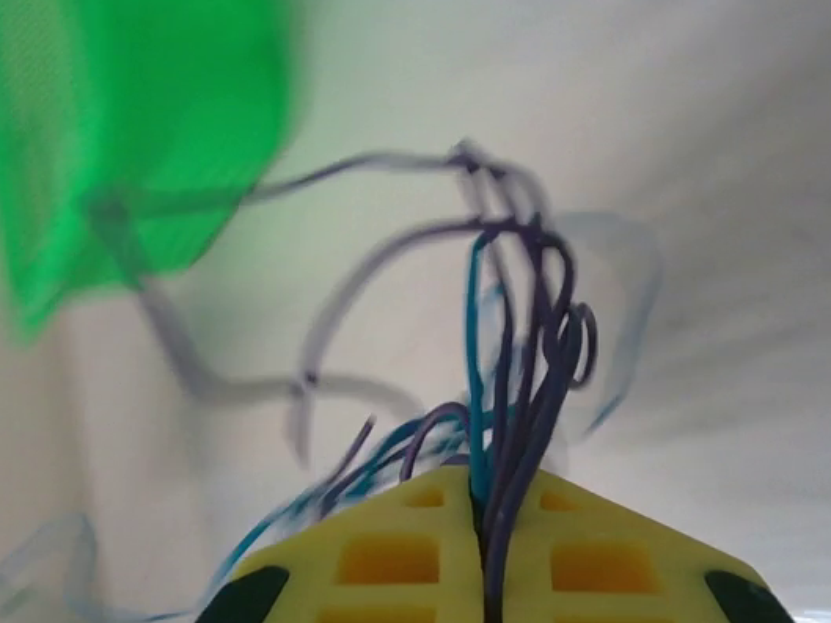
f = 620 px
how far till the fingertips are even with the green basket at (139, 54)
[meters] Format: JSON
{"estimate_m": 0.161}
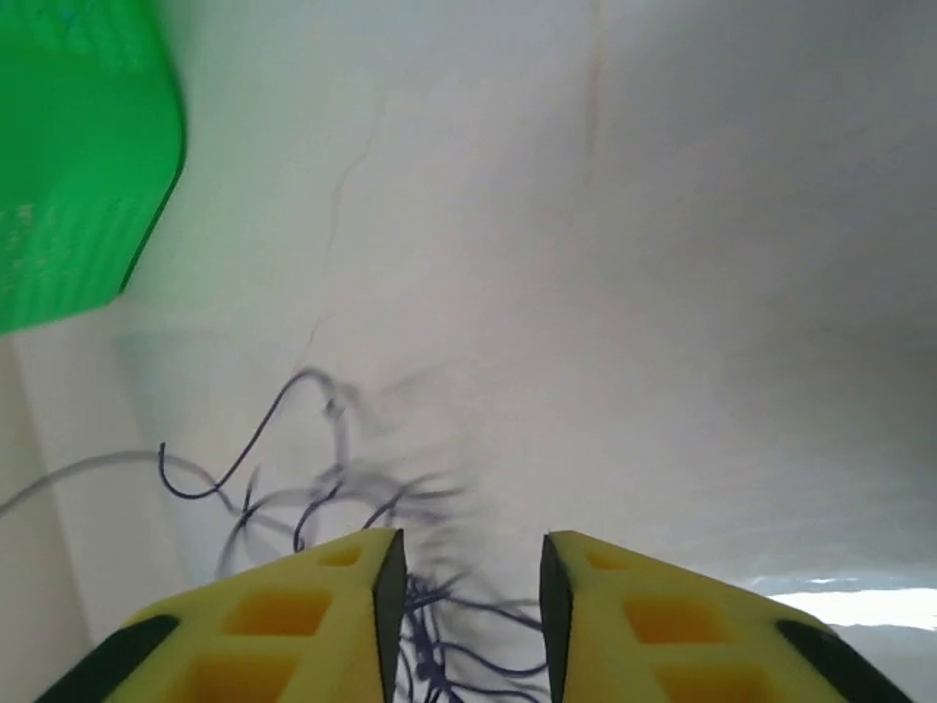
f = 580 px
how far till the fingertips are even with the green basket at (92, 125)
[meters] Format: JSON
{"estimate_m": 0.188}
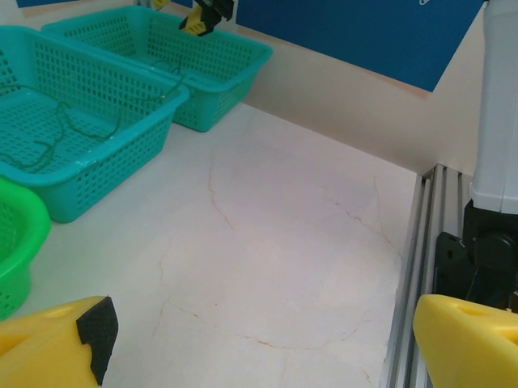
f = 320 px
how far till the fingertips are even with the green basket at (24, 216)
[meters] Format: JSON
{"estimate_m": 0.165}
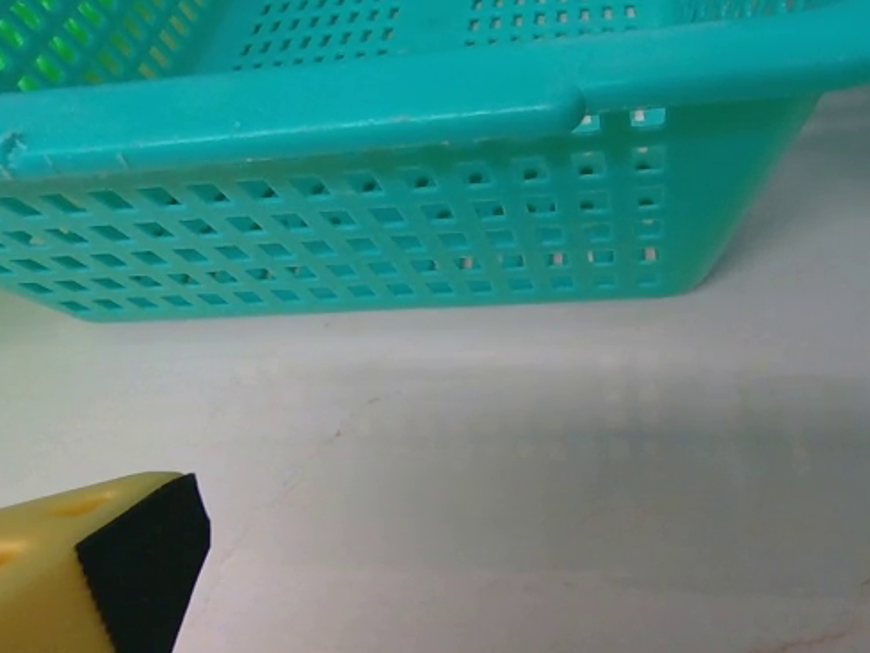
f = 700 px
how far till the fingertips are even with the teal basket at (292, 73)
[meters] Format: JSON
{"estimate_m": 0.032}
